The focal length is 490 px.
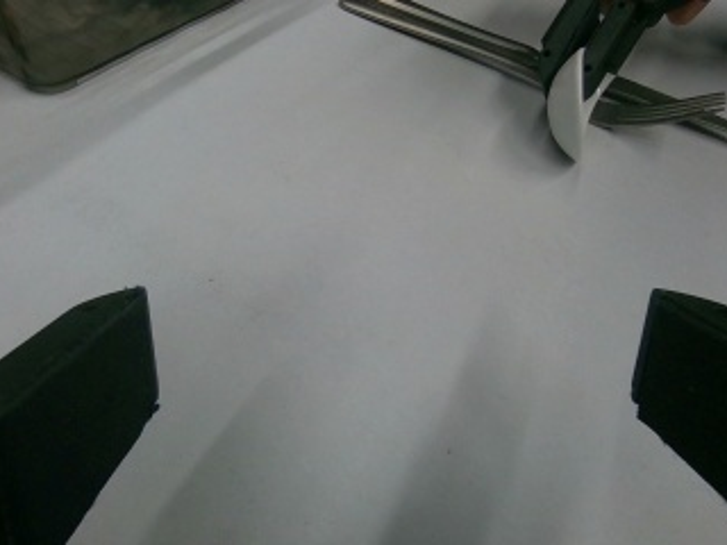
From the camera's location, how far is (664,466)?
0.135m

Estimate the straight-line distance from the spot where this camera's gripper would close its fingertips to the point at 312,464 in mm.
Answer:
43

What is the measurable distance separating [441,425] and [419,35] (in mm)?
207

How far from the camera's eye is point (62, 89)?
0.182 meters

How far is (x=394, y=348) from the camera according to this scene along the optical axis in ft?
0.465

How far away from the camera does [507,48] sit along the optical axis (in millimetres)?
253

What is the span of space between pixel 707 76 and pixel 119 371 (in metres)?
0.348

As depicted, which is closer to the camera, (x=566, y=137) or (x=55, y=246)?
(x=55, y=246)

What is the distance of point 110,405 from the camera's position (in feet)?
0.228

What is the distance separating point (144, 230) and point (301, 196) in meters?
0.052

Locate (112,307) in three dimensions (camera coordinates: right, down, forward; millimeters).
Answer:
(-38, 5, 73)

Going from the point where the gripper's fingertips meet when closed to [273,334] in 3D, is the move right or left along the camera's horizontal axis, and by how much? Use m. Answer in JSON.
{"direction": "left", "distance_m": 0.032}

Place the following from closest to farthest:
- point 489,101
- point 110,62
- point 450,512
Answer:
point 450,512 < point 110,62 < point 489,101

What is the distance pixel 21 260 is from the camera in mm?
136

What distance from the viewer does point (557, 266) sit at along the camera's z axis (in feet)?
0.570

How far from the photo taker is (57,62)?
17.6 centimetres

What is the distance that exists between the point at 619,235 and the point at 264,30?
0.599ft

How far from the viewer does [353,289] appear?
0.152m

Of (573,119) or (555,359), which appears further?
(573,119)

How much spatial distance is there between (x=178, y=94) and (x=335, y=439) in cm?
14.9

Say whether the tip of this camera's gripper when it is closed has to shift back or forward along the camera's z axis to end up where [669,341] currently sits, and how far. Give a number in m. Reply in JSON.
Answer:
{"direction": "back", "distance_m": 0.039}

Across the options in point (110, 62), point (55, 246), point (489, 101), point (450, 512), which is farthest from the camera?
point (489, 101)

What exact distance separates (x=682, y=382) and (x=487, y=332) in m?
0.078

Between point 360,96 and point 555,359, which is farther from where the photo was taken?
point 360,96

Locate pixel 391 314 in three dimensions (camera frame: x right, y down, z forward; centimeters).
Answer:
(0.8, 1.3, 14.9)

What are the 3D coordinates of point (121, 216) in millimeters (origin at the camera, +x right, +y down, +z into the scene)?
(-76, -17, 152)

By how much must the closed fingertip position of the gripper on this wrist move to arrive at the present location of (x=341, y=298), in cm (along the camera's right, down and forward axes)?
(-1.3, 0.0, 3.5)
